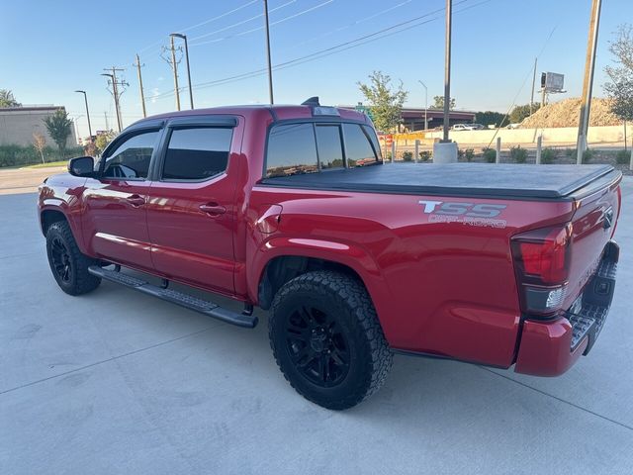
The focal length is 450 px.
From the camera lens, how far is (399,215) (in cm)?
228

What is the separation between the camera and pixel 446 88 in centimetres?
1620

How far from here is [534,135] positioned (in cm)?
4353

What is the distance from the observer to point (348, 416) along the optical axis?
2.77m

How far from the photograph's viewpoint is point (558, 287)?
1.95m

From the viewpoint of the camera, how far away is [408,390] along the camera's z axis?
9.96ft

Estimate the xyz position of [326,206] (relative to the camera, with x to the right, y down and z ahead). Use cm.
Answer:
(6, -18, 259)

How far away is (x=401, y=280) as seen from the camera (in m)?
2.32

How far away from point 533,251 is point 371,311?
3.14 feet

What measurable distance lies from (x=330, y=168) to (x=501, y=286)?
197 centimetres

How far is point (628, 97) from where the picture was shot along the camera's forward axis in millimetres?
17359

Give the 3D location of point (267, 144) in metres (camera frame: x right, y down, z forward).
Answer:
(-0.34, -0.64, 3.12)

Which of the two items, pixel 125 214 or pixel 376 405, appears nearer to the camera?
pixel 376 405

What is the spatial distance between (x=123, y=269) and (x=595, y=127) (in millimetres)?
45785

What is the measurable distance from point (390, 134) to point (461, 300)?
2684 centimetres

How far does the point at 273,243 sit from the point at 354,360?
0.86 meters

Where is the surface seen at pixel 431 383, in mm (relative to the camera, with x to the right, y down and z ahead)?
(790, 1000, 3115)

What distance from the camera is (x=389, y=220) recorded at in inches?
91.0

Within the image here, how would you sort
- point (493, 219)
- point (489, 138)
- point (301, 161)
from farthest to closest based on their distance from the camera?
point (489, 138)
point (301, 161)
point (493, 219)

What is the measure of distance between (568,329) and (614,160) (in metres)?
17.2

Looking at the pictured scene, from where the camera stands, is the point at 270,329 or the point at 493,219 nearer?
the point at 493,219

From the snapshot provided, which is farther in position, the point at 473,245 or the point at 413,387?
the point at 413,387

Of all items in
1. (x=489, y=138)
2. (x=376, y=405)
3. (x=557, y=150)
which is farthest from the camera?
(x=489, y=138)
